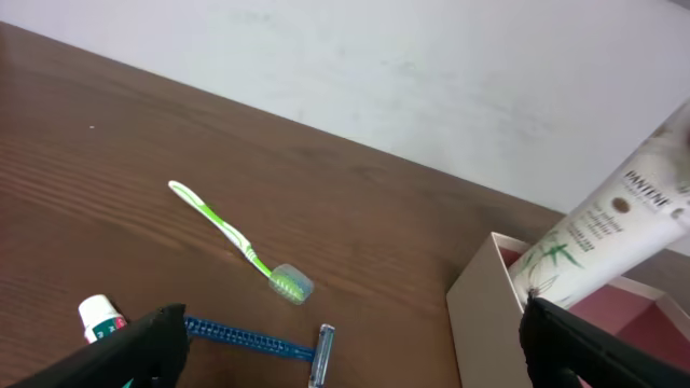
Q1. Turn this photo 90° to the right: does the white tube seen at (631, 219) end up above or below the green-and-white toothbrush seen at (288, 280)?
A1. below

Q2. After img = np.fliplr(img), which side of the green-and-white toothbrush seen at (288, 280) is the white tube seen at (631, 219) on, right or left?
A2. left

